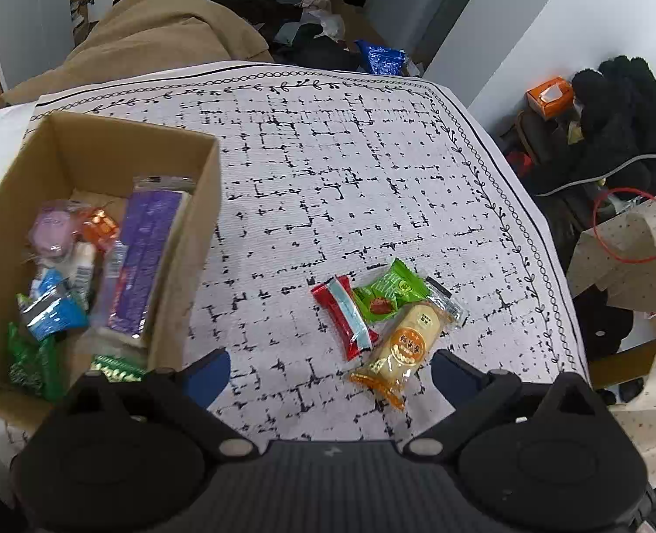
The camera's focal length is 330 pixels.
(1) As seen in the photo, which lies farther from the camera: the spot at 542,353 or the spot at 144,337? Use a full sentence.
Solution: Of the spot at 542,353 and the spot at 144,337, the more distant from the viewpoint is the spot at 542,353.
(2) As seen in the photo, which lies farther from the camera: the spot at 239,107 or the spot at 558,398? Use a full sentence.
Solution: Of the spot at 239,107 and the spot at 558,398, the more distant from the viewpoint is the spot at 239,107.
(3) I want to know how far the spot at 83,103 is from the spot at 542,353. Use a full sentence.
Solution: The vector from the spot at 83,103 to the spot at 542,353 has a length of 663 millimetres.
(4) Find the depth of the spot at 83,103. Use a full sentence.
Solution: From where the picture was taken, the spot at 83,103 is about 285 millimetres away.
